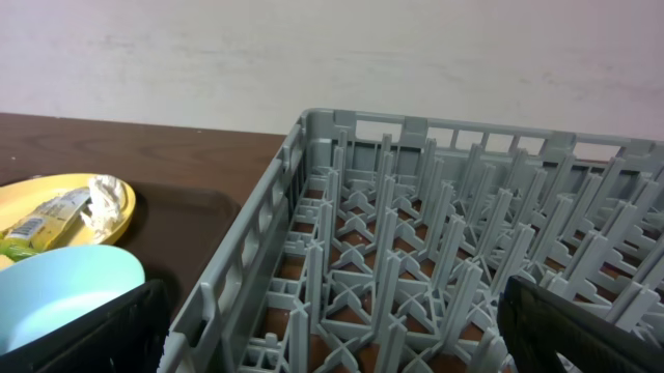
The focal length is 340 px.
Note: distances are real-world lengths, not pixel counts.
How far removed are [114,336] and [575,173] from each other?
52.8 centimetres

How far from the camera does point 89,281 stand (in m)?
0.270

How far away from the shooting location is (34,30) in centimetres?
55.4

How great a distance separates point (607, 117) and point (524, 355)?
654 millimetres

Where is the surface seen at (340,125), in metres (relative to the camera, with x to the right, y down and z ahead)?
(0.016, -0.079, 0.450)

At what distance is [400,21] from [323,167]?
25.4 centimetres

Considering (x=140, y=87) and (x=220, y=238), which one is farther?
(x=140, y=87)

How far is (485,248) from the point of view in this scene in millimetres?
340

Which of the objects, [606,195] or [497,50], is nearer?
[606,195]

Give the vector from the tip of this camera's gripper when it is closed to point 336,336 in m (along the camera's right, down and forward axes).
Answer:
(0.006, 0.085, 0.171)

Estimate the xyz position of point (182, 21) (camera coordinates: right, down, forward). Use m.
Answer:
(-0.232, -0.259, 0.527)

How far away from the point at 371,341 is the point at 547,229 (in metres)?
0.201

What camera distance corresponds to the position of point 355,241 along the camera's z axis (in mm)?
364

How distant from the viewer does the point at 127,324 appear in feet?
0.252

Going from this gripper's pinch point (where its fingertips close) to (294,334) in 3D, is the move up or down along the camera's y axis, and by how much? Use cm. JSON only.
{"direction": "down", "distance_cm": 4.9}

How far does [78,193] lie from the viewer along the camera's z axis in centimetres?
37.2

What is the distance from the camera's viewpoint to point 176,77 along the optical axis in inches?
22.56

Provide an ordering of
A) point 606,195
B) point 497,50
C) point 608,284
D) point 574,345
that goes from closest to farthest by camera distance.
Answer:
point 574,345 < point 608,284 < point 606,195 < point 497,50

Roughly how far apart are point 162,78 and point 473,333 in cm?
59.1

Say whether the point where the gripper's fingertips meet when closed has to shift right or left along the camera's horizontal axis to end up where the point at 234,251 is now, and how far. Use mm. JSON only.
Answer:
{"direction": "left", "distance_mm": 59}

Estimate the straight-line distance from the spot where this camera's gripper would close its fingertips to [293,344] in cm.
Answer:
11.4

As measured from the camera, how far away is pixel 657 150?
42.1 cm

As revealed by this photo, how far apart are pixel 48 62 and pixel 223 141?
336 mm

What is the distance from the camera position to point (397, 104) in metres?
0.567

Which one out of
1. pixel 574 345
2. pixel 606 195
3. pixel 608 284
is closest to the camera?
pixel 574 345

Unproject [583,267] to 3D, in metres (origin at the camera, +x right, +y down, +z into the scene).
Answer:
(0.206, 0.067, 0.270)

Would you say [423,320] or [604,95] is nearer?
[423,320]
